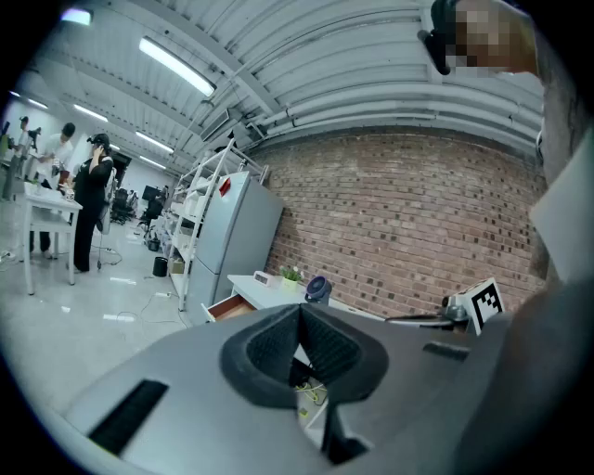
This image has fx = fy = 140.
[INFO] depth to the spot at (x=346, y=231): 113 cm.
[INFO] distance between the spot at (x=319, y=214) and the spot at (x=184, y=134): 381 cm.
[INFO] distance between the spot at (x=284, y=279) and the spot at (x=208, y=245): 72 cm.
